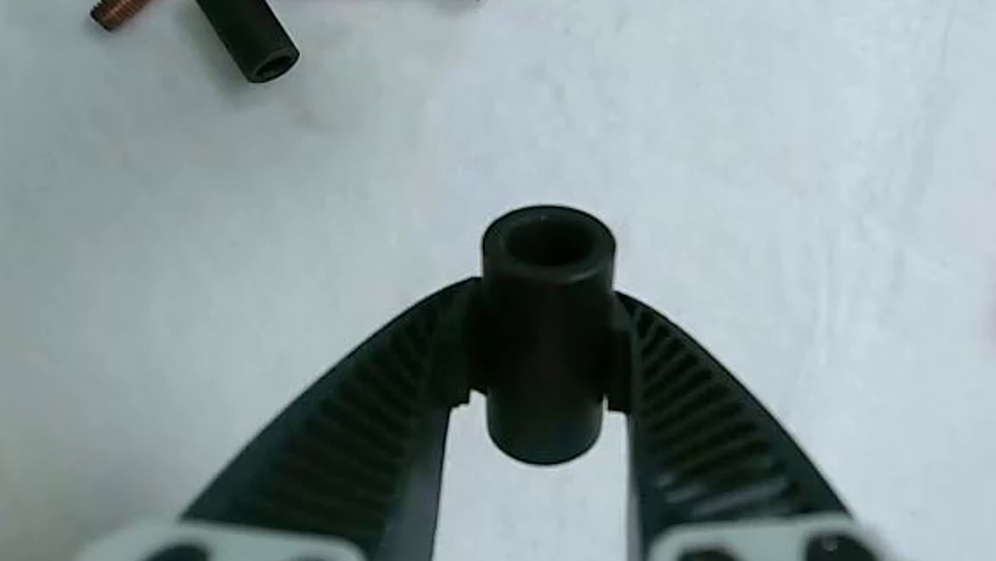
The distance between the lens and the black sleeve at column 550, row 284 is 12 centimeters.
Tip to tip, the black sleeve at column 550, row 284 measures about 5 centimeters.
